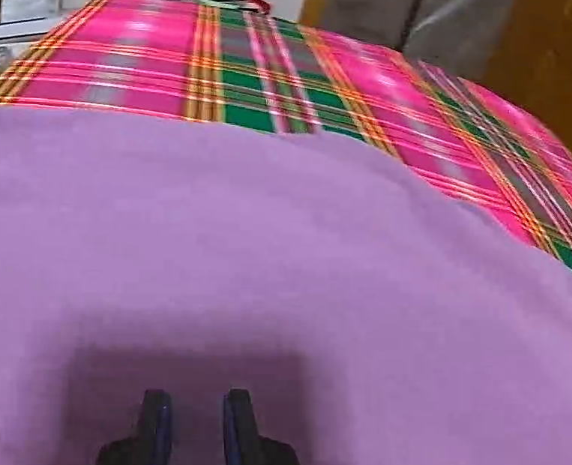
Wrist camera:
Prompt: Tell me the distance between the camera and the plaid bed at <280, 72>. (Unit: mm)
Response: 431

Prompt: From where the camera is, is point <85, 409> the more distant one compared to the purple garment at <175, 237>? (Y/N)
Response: N

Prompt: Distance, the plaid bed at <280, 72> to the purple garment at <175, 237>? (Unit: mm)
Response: 300

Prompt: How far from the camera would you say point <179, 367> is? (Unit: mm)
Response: 140

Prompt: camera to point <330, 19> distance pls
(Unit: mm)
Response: 1639

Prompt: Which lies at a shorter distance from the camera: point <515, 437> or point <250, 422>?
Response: point <250, 422>

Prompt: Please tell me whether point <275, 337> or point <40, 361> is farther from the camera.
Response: point <275, 337>

